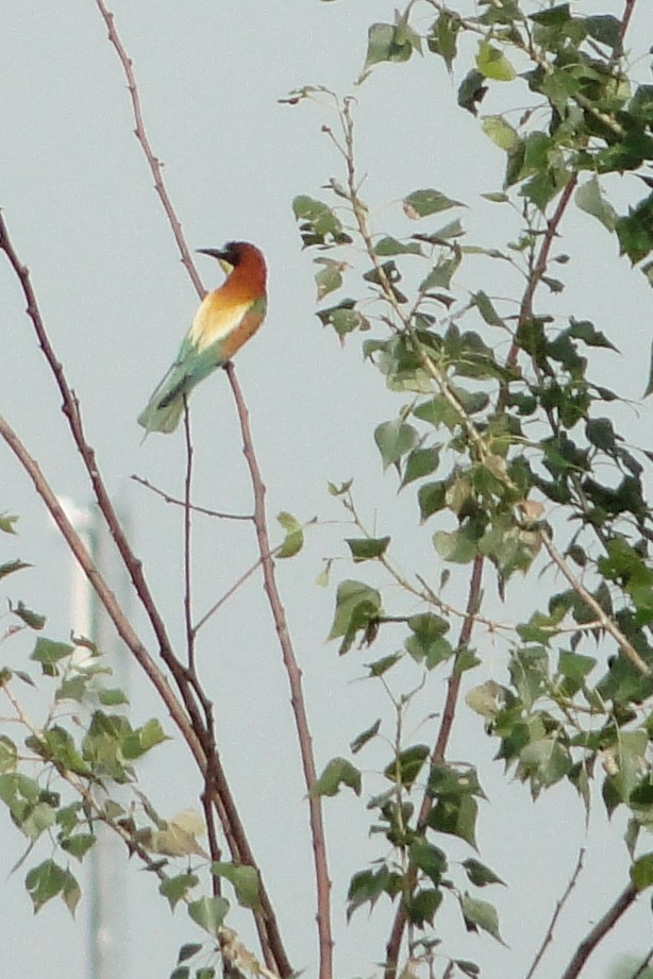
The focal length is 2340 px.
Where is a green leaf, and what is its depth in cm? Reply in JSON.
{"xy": [354, 610], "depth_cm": 236.0}
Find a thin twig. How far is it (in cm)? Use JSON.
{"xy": [267, 573], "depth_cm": 258.8}
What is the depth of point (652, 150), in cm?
230.2
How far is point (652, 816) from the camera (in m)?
2.272
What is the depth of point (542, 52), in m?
2.432
